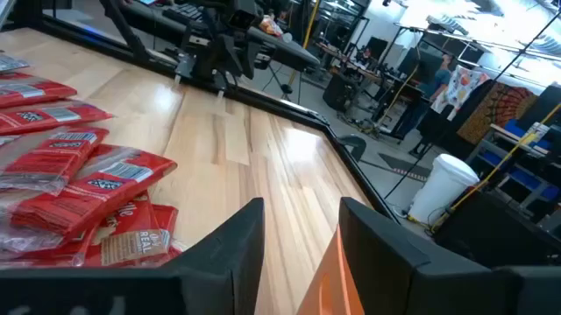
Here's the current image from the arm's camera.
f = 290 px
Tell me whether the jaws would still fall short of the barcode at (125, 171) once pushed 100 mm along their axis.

yep

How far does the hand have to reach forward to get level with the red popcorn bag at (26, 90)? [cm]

24.6 cm

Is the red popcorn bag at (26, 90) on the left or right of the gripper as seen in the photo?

left

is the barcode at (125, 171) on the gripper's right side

nope

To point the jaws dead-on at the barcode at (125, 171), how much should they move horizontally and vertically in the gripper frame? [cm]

left 15.2 cm, then down 4.6 cm

